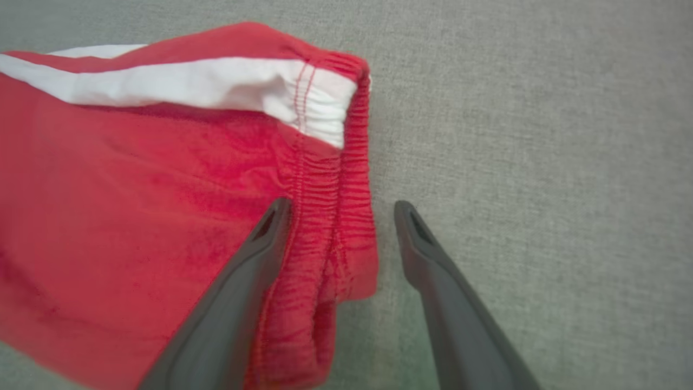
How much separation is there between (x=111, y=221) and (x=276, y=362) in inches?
3.81

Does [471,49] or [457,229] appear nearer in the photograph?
[457,229]

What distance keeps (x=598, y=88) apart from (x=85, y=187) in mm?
248

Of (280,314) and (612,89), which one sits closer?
(280,314)

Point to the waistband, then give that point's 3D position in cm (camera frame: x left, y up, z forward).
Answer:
(346, 178), at (-0.1, 0.5, 10.5)

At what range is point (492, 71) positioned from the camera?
12.9 cm

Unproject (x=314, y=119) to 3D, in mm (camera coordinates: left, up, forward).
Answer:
(10, 24, 90)

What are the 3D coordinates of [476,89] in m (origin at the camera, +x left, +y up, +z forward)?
(-0.063, 0.049, 0.126)

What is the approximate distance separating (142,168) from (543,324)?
7.02 inches

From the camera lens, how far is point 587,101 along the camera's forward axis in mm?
119

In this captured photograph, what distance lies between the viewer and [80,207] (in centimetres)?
11.9

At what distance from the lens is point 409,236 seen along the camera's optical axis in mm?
88

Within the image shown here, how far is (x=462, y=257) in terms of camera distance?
0.334 feet

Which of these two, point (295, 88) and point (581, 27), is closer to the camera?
point (295, 88)

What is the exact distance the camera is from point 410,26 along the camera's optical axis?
0.475 feet

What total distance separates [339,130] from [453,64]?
8.2 cm

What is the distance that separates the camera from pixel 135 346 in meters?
0.101

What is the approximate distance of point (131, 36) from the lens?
167 mm
